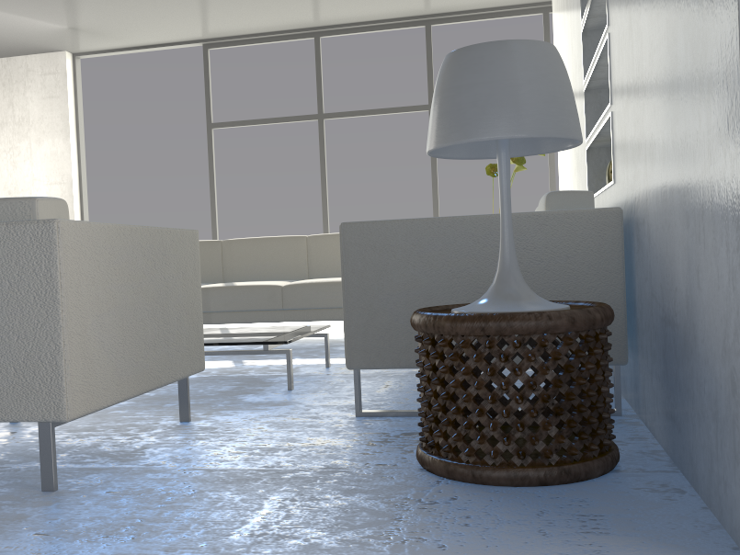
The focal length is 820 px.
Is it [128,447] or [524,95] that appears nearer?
[524,95]

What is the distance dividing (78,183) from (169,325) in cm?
567

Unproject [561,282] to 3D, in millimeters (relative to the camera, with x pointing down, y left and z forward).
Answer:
(14, -535, 2310)

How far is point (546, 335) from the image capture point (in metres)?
1.67

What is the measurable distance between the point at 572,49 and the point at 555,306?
2.71m

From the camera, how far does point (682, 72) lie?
157cm

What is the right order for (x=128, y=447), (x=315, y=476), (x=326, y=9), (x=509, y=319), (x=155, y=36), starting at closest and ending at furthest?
1. (x=509, y=319)
2. (x=315, y=476)
3. (x=128, y=447)
4. (x=326, y=9)
5. (x=155, y=36)

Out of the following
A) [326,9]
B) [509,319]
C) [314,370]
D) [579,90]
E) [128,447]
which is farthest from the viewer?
[326,9]

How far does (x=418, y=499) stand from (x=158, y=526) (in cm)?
50

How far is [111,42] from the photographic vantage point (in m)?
7.11

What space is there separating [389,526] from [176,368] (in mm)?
1032

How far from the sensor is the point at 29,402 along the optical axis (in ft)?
5.69

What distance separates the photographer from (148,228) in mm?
2146

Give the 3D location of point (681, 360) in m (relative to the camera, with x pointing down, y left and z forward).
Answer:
(0.17, -0.63, 1.69)

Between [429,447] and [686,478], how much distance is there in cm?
53

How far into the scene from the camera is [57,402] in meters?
1.72

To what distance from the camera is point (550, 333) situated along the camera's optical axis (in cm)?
166

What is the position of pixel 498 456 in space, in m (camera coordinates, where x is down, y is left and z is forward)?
(0.37, -0.26, 1.69)

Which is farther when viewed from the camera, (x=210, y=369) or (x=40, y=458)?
(x=210, y=369)

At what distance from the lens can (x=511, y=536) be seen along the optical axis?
4.52ft

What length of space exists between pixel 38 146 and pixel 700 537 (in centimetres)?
719

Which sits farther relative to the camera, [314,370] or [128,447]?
[314,370]

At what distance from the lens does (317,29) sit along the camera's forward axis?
7.00 metres
